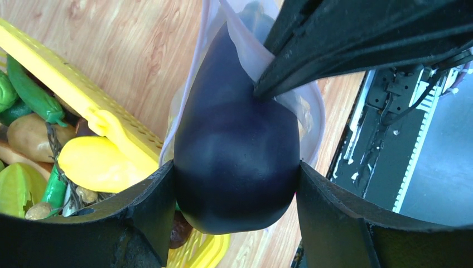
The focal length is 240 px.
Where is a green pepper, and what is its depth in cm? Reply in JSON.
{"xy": [44, 105], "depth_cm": 31.3}
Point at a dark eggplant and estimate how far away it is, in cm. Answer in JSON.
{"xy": [237, 160], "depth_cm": 11.0}
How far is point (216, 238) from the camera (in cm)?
19.0
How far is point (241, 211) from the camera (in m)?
0.12
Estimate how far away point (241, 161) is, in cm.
11.1
